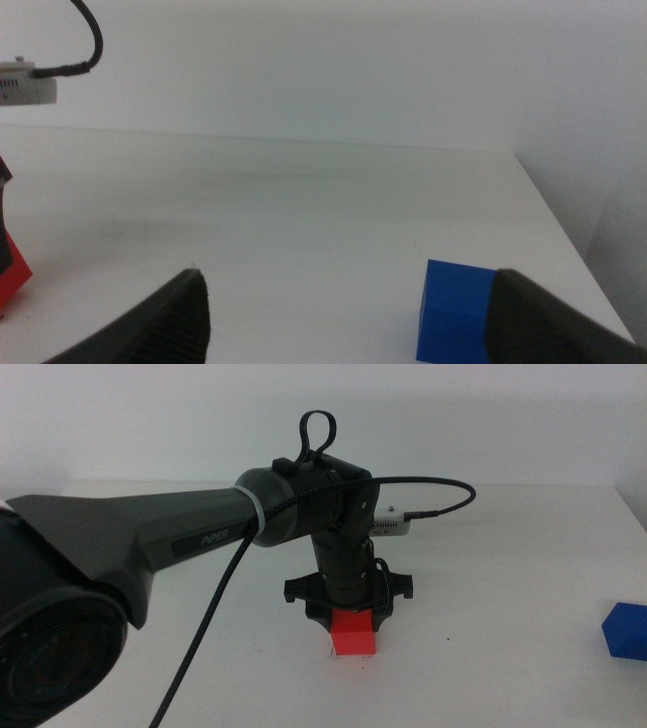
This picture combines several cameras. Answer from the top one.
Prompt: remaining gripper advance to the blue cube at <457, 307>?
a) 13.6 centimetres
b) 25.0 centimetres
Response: a

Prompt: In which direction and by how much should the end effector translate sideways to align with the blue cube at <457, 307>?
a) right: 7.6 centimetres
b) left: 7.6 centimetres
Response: a

